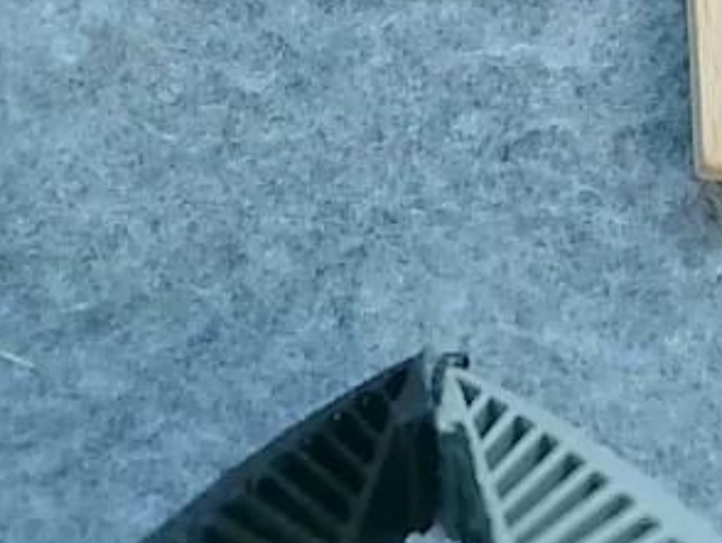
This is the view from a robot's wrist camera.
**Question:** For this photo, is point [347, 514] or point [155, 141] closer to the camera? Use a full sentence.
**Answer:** In this photo, of point [347, 514] and point [155, 141], the one closer to the camera is point [347, 514].

